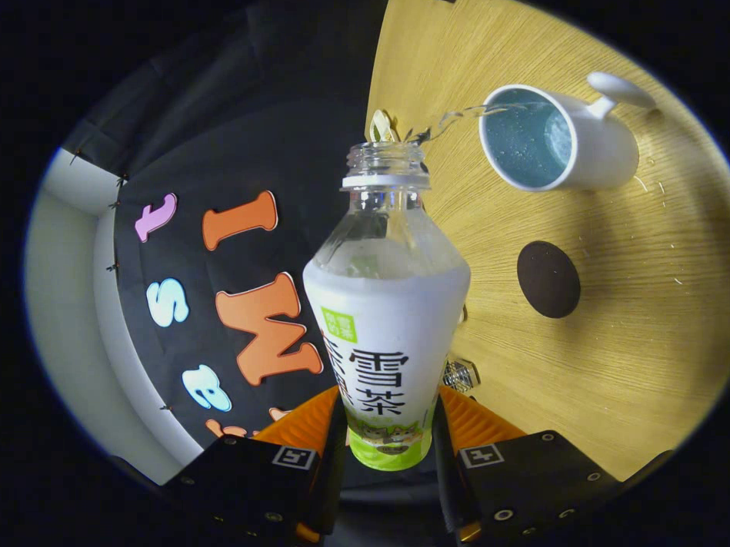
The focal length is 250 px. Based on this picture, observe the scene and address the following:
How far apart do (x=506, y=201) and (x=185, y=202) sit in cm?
107.3

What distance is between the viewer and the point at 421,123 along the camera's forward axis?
0.410 m

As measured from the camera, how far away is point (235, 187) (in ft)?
2.595

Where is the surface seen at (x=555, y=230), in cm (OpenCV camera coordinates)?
(19.7, -5.5, 20.4)

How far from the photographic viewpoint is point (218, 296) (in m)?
0.766

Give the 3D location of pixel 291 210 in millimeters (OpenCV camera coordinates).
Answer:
(-244, -240, 786)

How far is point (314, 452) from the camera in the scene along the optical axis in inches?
2.67

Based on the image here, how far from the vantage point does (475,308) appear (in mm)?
424

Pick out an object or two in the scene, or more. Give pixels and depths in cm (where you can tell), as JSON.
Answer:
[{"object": "bottle", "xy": [388, 319], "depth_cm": 7.2}, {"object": "wooden table", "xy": [628, 365]}, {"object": "white cup", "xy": [557, 141]}, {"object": "dark round coaster", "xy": [548, 279], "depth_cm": 23.2}]

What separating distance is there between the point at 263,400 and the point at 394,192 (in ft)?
3.090

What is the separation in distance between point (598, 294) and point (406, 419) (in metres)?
0.223

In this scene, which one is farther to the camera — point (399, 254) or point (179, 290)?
point (179, 290)

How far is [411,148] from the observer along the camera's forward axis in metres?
0.078

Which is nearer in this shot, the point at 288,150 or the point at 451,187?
the point at 451,187

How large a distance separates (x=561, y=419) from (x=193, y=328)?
1073mm

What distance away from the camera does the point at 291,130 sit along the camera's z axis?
0.804 meters

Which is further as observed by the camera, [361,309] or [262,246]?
[262,246]

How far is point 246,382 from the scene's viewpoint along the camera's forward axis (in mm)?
748
